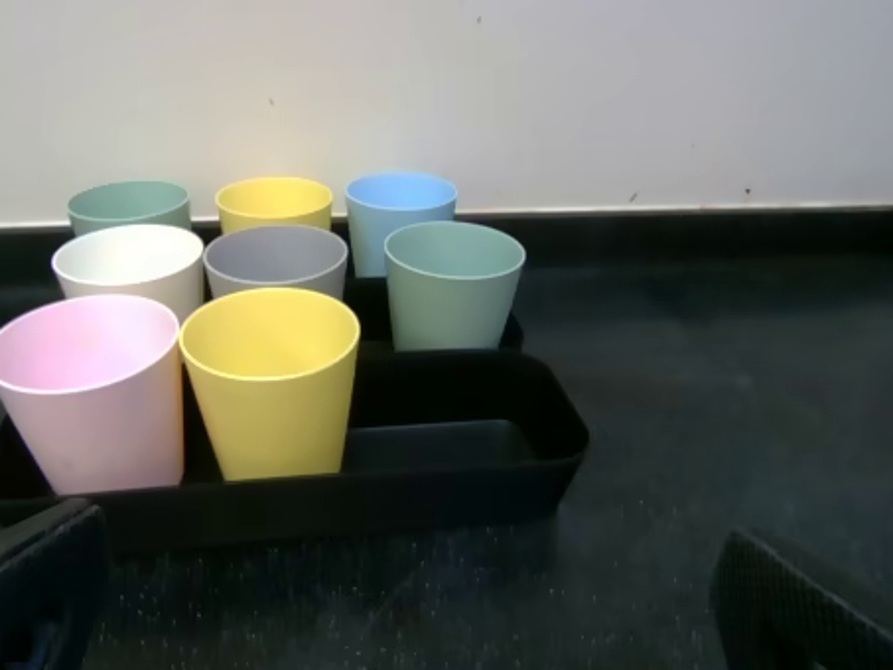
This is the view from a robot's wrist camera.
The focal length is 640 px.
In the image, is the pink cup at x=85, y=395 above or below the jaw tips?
above
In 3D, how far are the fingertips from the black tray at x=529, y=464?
19 centimetres
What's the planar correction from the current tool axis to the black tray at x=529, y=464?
6 centimetres to the right and 9 centimetres down
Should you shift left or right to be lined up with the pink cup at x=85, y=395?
left
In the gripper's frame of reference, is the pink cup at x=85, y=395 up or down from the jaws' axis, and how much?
4 centimetres down
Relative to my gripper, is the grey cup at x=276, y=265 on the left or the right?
left
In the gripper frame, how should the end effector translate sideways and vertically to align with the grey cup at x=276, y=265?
8 centimetres to the left and 5 centimetres down
